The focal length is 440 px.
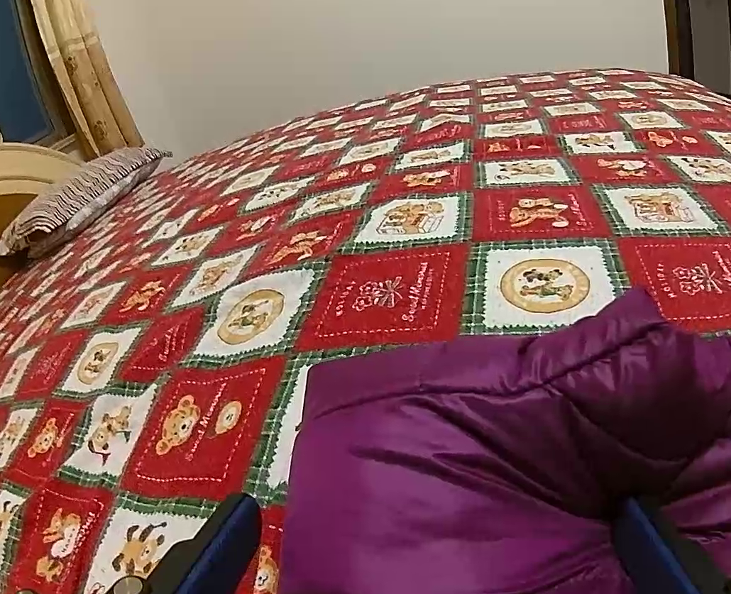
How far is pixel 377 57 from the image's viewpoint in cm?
177.9

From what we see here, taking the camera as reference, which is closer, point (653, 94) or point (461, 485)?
point (461, 485)

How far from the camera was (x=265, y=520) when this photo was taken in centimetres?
16.6

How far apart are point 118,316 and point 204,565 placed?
0.41 metres

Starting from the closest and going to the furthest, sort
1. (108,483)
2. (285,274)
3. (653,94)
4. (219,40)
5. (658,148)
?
(108,483)
(285,274)
(658,148)
(653,94)
(219,40)

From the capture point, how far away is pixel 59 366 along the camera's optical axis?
37.0 cm

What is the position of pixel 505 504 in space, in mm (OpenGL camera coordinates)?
(29, -43, -81)

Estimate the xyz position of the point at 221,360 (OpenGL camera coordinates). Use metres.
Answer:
(-0.095, -0.039, -0.274)

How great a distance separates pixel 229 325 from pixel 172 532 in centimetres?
15.5

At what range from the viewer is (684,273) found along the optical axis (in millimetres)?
212

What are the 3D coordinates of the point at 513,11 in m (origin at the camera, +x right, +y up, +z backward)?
(0.578, 1.308, -1.571)

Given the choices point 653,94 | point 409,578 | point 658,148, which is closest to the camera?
point 409,578

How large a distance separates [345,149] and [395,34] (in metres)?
1.44

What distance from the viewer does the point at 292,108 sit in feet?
6.42

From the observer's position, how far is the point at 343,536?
0.08 m

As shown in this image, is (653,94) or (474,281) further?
(653,94)

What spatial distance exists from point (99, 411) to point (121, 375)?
0.122ft

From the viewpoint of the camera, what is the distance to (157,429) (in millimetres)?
245

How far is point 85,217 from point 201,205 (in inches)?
27.10

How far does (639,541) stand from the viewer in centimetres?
7.0

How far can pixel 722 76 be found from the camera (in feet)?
8.40

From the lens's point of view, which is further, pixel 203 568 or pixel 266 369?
pixel 266 369

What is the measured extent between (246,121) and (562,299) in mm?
2115
